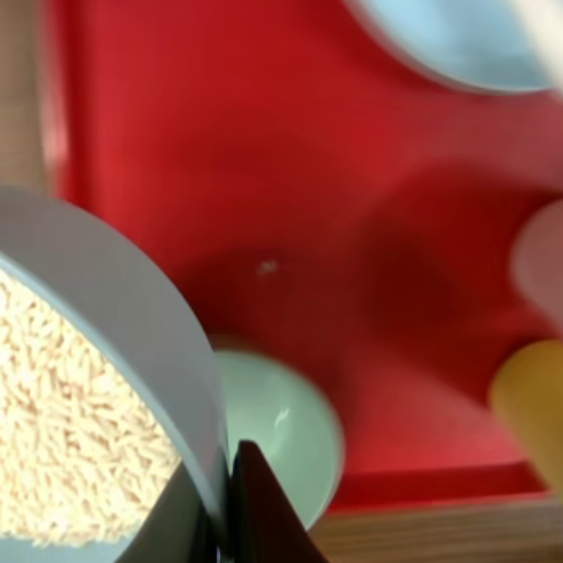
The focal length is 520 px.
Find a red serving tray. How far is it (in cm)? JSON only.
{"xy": [326, 185], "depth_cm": 24.0}
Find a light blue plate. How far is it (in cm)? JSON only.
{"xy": [453, 31], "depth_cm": 21.8}
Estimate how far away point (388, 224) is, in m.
0.249
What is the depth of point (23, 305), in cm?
11.6
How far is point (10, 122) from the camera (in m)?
0.219
